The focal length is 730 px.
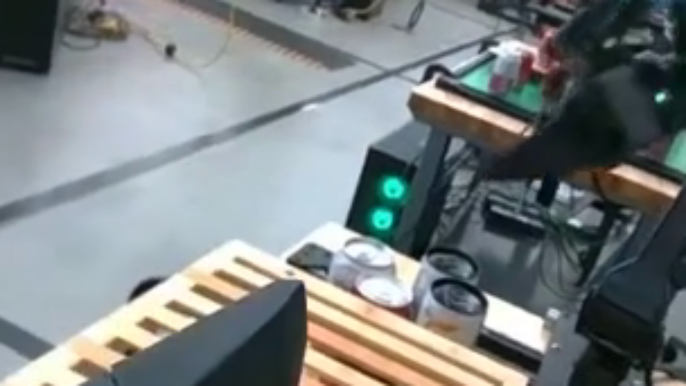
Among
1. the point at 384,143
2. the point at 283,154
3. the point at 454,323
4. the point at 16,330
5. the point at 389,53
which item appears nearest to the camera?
the point at 454,323

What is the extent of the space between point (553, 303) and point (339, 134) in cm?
166.7

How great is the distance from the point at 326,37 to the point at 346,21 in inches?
22.64

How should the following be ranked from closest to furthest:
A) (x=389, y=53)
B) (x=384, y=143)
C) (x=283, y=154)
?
(x=384, y=143) < (x=283, y=154) < (x=389, y=53)

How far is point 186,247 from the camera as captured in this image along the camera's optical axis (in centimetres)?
255.4

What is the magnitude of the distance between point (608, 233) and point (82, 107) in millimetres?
2258

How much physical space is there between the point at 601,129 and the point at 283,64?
4373 millimetres

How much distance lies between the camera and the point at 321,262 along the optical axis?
90.9 cm

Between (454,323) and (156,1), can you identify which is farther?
(156,1)

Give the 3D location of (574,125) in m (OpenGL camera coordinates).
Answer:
(0.159, 0.047, -0.484)

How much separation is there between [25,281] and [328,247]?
1.50m

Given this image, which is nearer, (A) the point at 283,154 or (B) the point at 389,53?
(A) the point at 283,154

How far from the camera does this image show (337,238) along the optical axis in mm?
1004

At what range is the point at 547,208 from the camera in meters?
2.79

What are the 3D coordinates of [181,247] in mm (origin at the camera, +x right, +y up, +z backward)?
(-516, -178, -2546)

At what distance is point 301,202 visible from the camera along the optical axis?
10.131 feet

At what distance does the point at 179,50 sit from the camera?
437.8cm

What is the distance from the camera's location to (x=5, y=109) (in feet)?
10.29

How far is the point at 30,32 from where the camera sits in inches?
133.89

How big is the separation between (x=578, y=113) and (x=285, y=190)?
8.820 feet

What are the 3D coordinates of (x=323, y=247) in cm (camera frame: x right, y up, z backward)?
(-2.0, -6.9, -95.2)

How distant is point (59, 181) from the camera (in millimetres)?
2729

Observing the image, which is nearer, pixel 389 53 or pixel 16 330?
pixel 16 330
